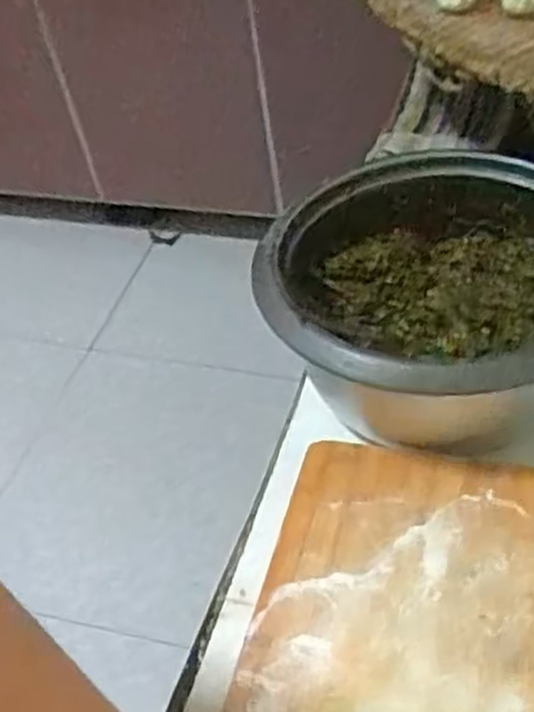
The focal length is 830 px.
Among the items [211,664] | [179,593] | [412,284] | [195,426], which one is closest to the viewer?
[211,664]

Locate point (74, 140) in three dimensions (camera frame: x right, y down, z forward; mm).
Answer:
(-427, -469, 1992)

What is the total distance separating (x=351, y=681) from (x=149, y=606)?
0.974m

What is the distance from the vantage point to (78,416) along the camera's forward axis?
5.938ft

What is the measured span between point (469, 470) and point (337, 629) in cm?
14.7

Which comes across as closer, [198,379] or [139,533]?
[139,533]

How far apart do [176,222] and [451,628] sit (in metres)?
1.650

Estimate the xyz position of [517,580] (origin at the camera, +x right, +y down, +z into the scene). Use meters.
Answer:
(0.152, 0.136, 0.486)

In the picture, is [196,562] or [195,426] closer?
[196,562]

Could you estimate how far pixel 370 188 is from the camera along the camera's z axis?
0.668m

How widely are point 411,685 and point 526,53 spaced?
0.437 metres

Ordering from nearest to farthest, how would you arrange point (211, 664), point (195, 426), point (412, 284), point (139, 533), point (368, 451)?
1. point (211, 664)
2. point (368, 451)
3. point (412, 284)
4. point (139, 533)
5. point (195, 426)

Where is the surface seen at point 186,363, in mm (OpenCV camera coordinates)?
(-164, 20, 1753)

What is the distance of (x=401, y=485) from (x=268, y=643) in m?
0.142

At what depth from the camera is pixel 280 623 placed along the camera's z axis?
490 mm

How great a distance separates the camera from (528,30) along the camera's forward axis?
620 mm

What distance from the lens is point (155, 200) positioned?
2015 millimetres

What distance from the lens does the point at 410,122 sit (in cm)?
79.7

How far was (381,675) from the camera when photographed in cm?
45.6

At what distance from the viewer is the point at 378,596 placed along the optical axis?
19.34 inches

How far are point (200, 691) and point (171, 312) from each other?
4.550 ft

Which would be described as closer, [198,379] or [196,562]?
[196,562]

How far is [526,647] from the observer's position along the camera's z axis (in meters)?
0.457
